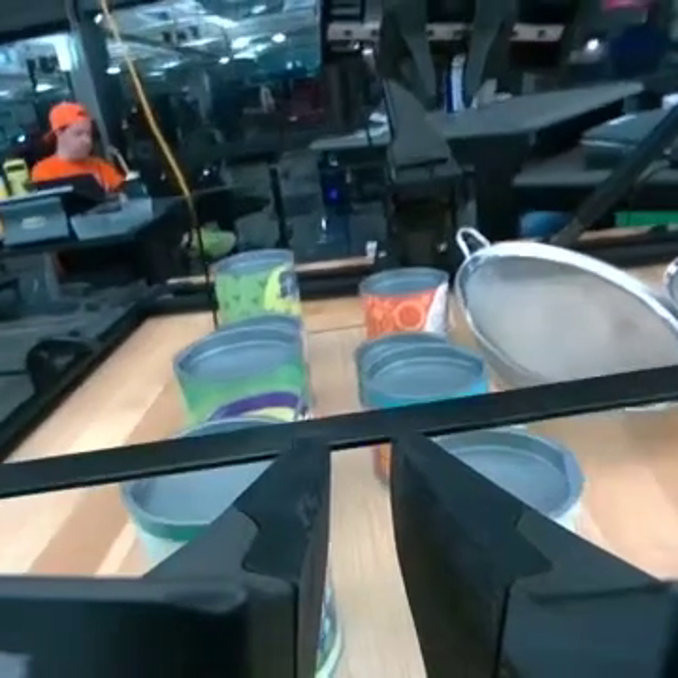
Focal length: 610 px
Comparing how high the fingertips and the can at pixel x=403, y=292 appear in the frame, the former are lower.
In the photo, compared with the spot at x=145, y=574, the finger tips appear higher.
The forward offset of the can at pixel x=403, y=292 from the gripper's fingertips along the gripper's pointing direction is 12.3 in.
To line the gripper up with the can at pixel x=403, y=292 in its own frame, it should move 2.4 in to the right and 2.1 in down.
